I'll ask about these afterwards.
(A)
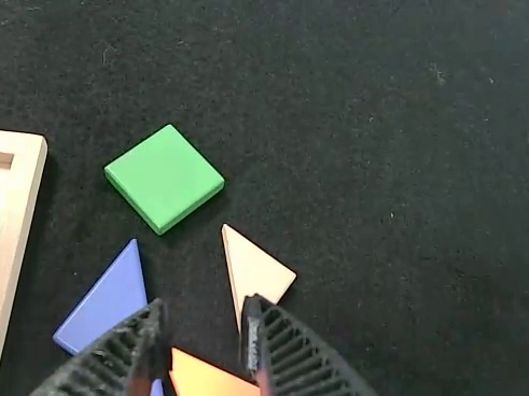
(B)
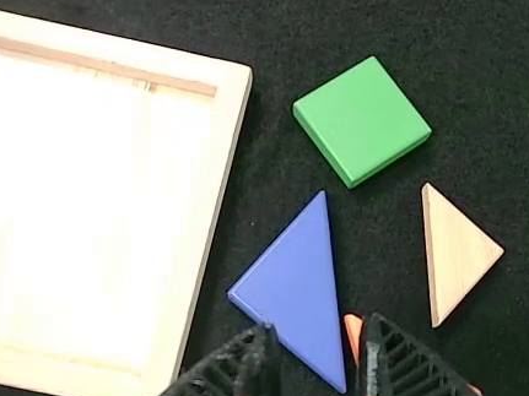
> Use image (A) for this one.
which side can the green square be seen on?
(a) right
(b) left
(b) left
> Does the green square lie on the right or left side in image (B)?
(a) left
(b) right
(b) right
